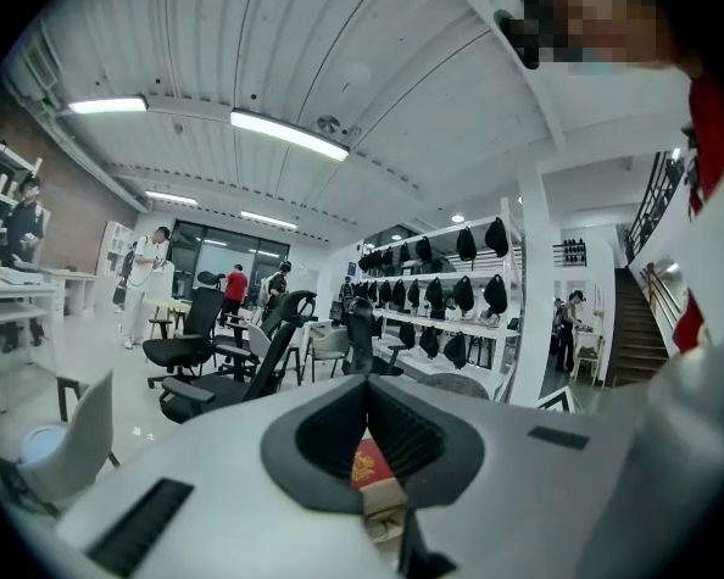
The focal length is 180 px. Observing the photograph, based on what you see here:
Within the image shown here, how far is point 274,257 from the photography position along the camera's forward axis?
4546mm

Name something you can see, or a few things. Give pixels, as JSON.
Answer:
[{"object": "book", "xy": [368, 465]}]

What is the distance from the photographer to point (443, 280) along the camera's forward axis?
1572mm

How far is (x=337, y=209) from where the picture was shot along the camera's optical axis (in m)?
3.477

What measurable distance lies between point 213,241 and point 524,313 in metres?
5.982

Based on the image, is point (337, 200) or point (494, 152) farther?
point (337, 200)

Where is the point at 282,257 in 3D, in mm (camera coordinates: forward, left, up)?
(4608, 2117, 839)

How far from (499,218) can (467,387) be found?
1.209 m

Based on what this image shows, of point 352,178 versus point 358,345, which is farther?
point 352,178

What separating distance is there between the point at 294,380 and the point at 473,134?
3.436 metres

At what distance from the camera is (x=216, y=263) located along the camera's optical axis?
393.7 centimetres

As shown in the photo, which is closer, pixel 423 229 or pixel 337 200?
pixel 337 200

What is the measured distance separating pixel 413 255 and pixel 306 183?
2.127 meters

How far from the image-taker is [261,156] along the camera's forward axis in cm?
204.4

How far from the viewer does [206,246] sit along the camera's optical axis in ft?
12.540

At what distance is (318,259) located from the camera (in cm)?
483.2

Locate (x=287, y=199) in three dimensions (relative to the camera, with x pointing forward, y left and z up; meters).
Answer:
(3.229, 1.466, 1.764)

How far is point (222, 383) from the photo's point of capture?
0.965m
